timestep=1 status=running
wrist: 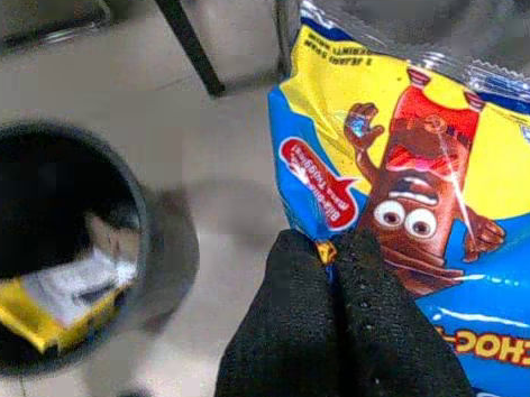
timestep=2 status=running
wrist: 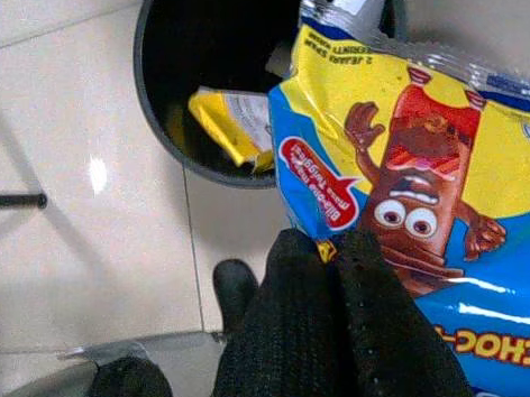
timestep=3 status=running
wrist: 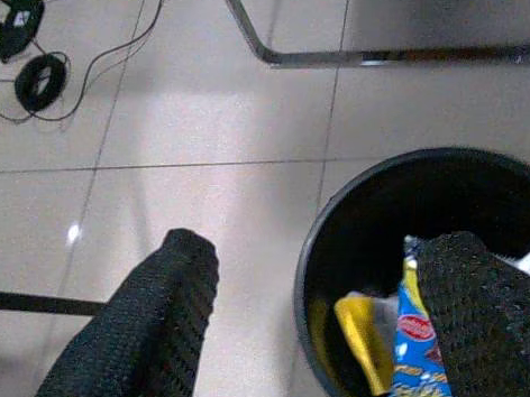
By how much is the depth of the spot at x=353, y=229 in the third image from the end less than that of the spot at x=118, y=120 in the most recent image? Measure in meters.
0.925
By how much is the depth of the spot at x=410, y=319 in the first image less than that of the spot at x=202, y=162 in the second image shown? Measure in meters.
0.373
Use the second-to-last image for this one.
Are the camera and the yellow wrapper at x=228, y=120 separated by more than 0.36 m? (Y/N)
Y
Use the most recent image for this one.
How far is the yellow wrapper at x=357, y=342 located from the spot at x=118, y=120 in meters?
0.789
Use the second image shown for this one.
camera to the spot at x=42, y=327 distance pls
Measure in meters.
0.795
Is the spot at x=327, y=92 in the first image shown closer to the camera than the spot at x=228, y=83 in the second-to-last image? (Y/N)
Y
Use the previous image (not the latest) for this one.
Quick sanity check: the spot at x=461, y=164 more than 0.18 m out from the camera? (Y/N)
N
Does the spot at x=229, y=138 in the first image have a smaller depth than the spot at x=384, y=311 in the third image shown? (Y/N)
N
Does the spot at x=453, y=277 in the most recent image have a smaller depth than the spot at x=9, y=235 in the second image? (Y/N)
Y
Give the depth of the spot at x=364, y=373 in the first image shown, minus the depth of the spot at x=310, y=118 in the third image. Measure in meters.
-0.721
